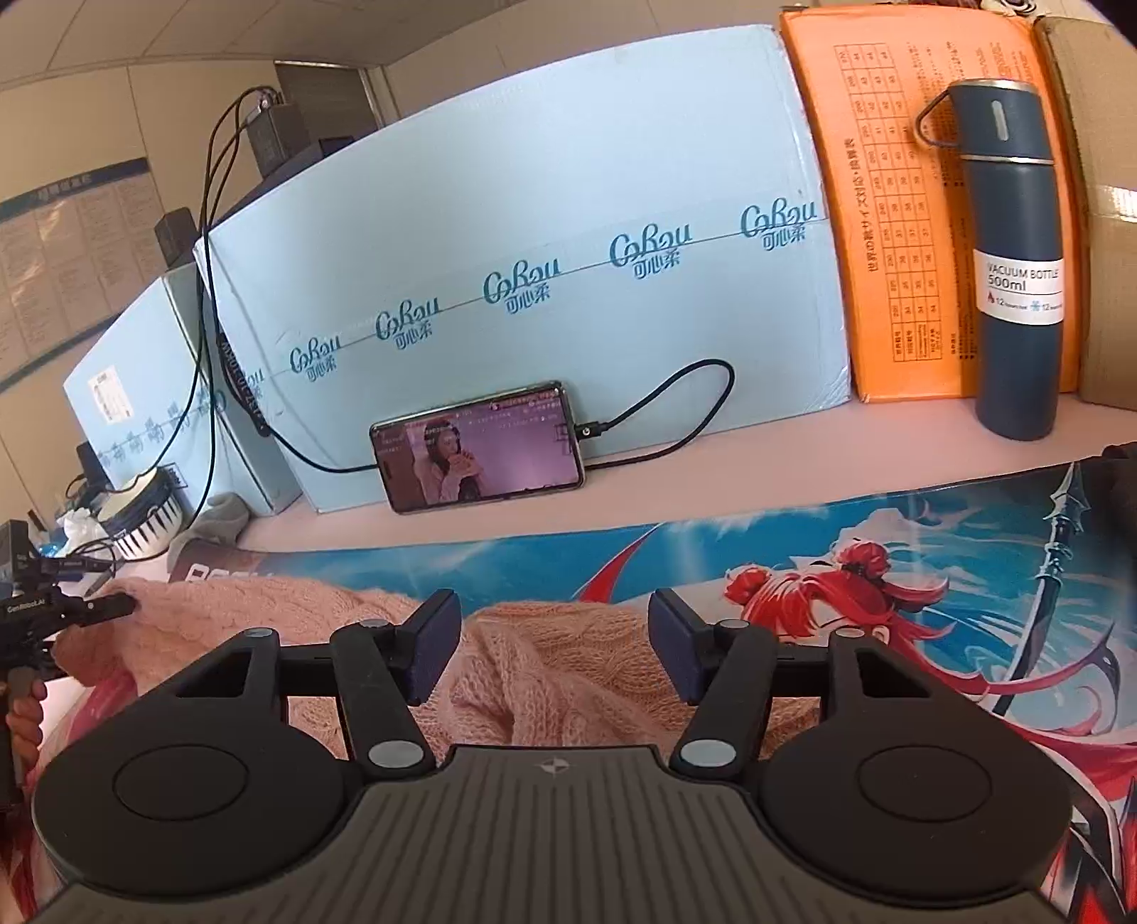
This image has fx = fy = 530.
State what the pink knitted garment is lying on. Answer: The illustrated desk mat.
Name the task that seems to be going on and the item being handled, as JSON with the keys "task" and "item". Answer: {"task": "handling or folding a garment with grippers", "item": "pink knitted garment"}
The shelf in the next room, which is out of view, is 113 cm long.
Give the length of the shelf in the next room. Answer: The shelf in the next room is 113 cm long.
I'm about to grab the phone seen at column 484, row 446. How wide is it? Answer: approximately 7 cm
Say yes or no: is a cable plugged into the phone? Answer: Yes, a black one.
